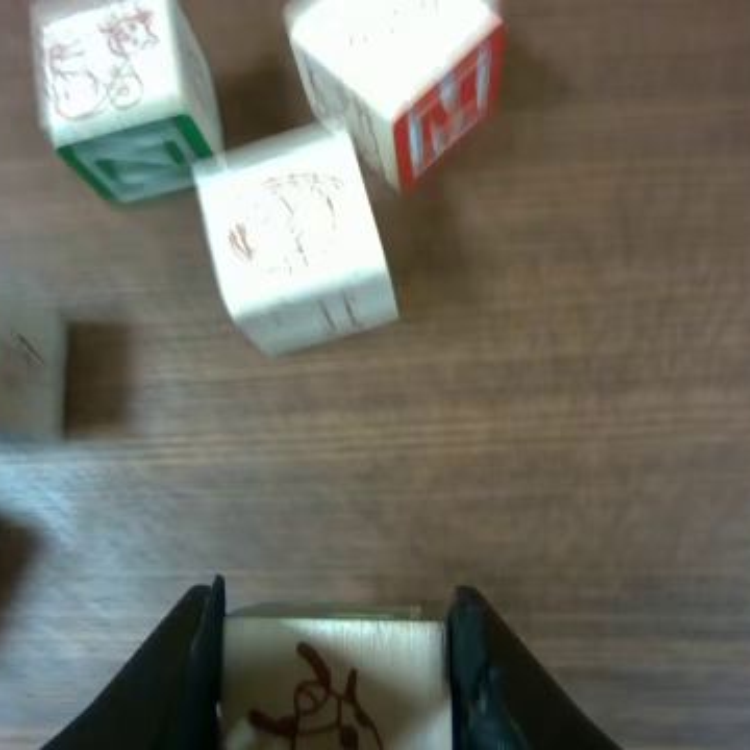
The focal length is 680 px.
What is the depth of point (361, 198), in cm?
12.5
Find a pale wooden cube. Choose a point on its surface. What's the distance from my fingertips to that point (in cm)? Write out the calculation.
Where the fingertips would meet: pixel (335, 621), depth ~ 9.5 cm
Pale wooden cube: pixel (290, 221), depth ~ 12.6 cm
Forward = object depth - fingertip depth = 12.6 - 9.5 = 3.1 cm
Right of the fingertips ~ -0.8 cm
Down from the fingertips ~ -6.3 cm
Total distance = sqrt(forward**2 + right**2 + down**2) = sqrt(3.1**2 + (-0.8)**2 + (-6.3)**2) = 7.1 cm
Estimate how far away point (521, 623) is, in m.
0.133
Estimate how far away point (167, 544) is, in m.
0.147
